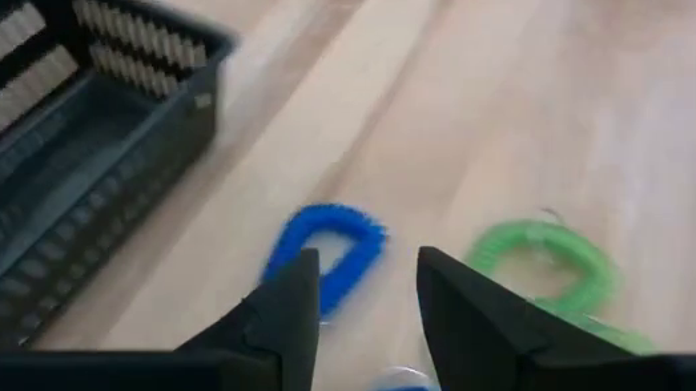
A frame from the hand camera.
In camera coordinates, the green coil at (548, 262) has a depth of 0.175 meters.
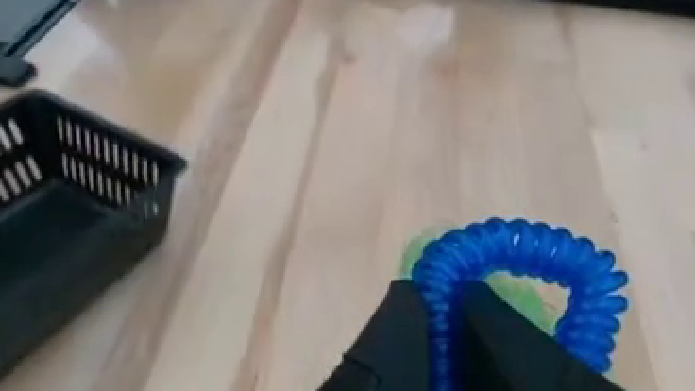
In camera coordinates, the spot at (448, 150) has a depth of 0.405 meters.
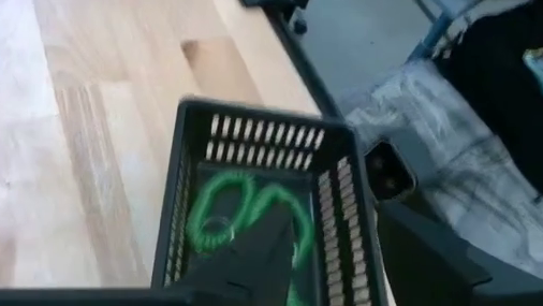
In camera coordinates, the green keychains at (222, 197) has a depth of 0.230 meters.
